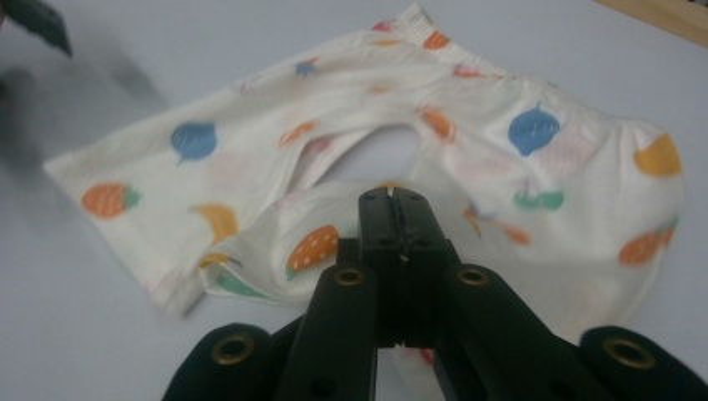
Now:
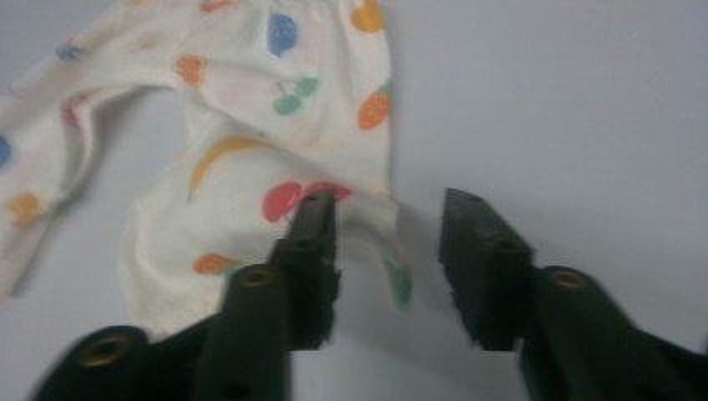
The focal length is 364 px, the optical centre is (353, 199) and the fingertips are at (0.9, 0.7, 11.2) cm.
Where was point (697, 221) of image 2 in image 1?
out of view
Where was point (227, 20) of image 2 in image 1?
[480, 92]
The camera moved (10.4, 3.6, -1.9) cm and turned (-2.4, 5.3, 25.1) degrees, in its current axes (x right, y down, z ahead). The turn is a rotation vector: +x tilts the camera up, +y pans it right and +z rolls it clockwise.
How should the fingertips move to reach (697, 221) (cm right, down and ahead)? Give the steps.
Match in image 1: out of view, so can't triangulate
Depth: about 14.1 cm
Right of the camera = (x - centre x) * depth / focal length = (697 - 353) * 14.1 / 364 = 13.3 cm
Down from the camera = (y - centre y) * depth / focal length = (221 - 199) * 14.1 / 364 = 0.9 cm
Offset = (right, down, depth) - fingertips = (13.3, 0.9, 14.1) - (0.9, 0.7, 11.2) = (12.4, 0.2, 2.9) cm
Is that point where the fingertips would close? no
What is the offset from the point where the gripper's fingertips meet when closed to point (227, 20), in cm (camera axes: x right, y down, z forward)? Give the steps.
Match in image 1: (480, 92)
Lens distortion: small
Without the rotation = (480, 92) rotated by (2.4, -5.3, -25.1) degrees = (386, 42)
Disparity in x = 386 - 227 = 159 px
Pixels from centre = 386 - 353 = 33 px
Depth = (focal length * move right - pixels from centre * move ahead) / disparity = (364 * 10.4 - 33 * (-1.9)) / 159 = (3785.6 - (-62.7)) / 159 = 3848.3 / 159 = 24.2 cm
Right of the camera = (x - centre x) * depth / focal length = (227 - 353) * 24.2 / 364 = -8.4 cm
Down from the camera = (y - centre y) * depth / focal length = (20 - 199) * 24.2 / 364 = -11.9 cm
Offset = (right, down, depth) - fingertips = (-8.4, -11.9, 24.2) - (0.9, 0.7, 11.2) = (-9.3, -12.6, 13.0) cm
Is that point where the fingertips would close? no
